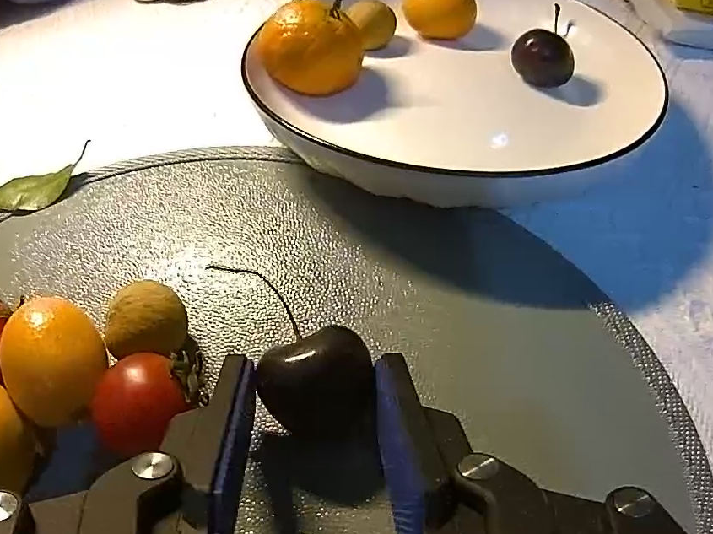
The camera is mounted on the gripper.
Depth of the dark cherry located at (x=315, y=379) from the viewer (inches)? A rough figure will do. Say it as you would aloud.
five inches
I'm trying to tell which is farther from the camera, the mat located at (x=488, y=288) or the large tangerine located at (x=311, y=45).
the large tangerine
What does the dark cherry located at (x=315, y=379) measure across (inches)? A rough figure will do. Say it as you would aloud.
one inch
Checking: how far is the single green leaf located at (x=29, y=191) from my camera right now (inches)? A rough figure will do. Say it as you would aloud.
eight inches
